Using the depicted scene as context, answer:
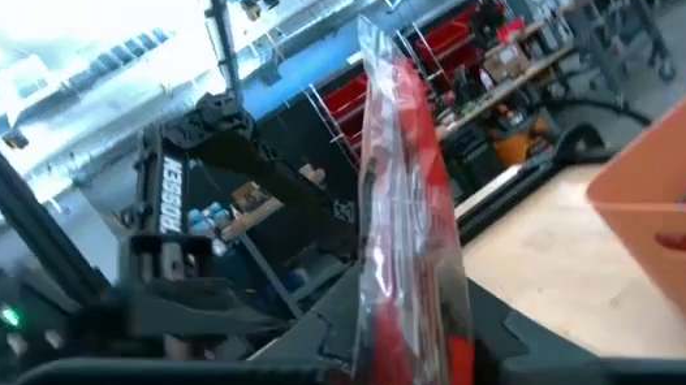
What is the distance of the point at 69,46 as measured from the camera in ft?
10.606

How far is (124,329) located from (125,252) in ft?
0.155

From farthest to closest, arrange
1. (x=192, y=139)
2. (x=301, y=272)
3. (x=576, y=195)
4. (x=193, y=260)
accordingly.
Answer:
(x=301, y=272)
(x=576, y=195)
(x=192, y=139)
(x=193, y=260)

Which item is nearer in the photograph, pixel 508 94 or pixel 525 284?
pixel 525 284

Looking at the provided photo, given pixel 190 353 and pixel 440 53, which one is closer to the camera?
pixel 190 353

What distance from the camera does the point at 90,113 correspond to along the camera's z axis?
377.6 cm

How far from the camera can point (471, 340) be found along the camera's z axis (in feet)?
0.219

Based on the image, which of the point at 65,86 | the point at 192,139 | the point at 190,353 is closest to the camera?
the point at 190,353

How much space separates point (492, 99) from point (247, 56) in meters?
2.525

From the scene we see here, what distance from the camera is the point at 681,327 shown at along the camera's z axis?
30.3cm

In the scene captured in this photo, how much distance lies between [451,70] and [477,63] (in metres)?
0.440

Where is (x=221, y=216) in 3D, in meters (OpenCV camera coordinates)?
(-0.825, 0.165, 2.894)

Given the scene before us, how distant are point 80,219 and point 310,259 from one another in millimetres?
2733

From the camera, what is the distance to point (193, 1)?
3.412 meters

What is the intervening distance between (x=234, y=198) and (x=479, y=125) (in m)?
1.878

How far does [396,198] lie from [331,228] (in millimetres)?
555

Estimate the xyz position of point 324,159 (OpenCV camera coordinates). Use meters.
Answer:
(-0.177, -0.324, 4.163)

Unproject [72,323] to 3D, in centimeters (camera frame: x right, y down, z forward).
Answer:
(-17.4, 8.4, 27.0)

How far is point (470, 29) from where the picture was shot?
12.910 ft

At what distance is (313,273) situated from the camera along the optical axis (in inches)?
117.42

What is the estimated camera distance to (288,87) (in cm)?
449.8

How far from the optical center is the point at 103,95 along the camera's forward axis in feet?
12.080

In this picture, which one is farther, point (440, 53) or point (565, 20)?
point (440, 53)
